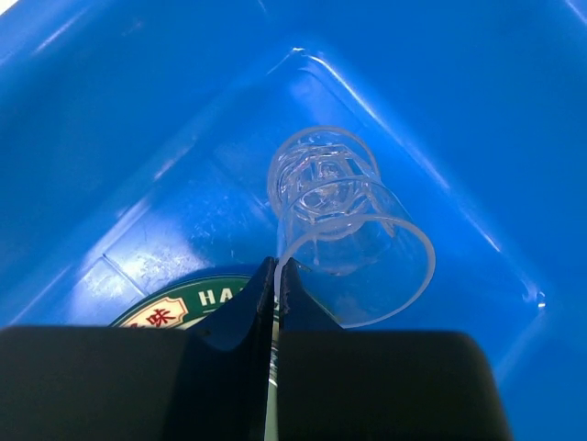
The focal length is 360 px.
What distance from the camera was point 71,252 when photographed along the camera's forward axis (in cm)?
23.5

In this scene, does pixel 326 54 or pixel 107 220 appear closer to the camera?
pixel 107 220

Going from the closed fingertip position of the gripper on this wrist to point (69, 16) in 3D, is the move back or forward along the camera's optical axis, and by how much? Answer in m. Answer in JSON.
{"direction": "back", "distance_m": 0.032}

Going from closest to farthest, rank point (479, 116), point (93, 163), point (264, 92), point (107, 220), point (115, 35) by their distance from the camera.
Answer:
point (115, 35) → point (93, 163) → point (479, 116) → point (107, 220) → point (264, 92)

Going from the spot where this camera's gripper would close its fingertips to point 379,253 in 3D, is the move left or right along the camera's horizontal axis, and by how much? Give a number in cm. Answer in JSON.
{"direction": "right", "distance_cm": 7.1}

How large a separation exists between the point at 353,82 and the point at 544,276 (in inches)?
8.29

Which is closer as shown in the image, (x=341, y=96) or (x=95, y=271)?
(x=95, y=271)

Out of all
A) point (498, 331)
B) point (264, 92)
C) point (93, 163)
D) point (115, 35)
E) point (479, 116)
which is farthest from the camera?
point (498, 331)

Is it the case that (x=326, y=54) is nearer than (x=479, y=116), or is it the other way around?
(x=479, y=116)

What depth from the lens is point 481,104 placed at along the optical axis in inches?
8.39

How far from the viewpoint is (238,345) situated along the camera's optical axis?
2.38 inches

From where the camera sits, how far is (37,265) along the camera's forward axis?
0.225m

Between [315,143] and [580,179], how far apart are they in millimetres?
163

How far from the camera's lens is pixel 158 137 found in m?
0.224

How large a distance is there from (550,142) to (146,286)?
265 millimetres

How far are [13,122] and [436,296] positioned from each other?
0.907ft

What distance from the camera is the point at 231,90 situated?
0.812 ft

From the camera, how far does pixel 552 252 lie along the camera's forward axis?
0.843 feet

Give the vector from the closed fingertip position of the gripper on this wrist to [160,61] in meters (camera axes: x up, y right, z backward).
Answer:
(0.091, -0.055, -0.014)

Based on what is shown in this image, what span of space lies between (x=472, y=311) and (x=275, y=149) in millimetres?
199

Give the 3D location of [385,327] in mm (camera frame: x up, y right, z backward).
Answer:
(-79, 70, -273)

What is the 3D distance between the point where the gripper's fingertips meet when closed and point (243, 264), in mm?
115

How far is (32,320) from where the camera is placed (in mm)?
236

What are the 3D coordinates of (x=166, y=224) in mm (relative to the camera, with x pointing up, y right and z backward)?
(0, -89, -251)

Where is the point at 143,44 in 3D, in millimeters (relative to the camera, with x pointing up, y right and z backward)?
(73, -61, -145)

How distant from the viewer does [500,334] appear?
0.284m

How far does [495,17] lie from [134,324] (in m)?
0.254
